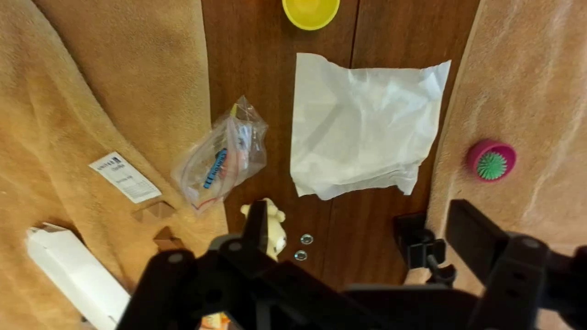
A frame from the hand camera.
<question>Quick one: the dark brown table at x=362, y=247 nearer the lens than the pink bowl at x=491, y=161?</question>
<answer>no</answer>
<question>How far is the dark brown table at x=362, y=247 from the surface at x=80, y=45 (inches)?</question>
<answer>Just about 19.1 in.</answer>
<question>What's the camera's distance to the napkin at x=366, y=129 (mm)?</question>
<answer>I'd estimate 441 mm.</answer>
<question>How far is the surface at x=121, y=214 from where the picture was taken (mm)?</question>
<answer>Roughly 485 mm.</answer>
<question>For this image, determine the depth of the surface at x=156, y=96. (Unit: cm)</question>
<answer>Around 41.4 cm.</answer>
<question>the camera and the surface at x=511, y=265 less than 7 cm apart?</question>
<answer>no</answer>
